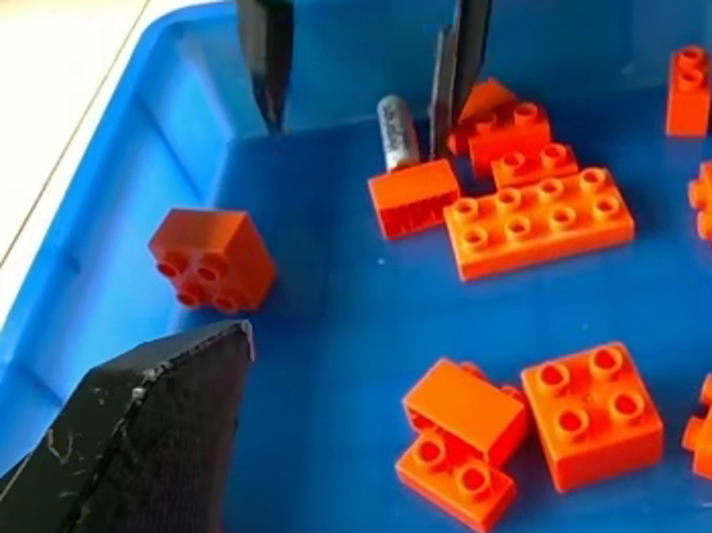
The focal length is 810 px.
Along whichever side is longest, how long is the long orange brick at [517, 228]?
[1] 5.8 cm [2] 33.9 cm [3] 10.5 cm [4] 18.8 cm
1
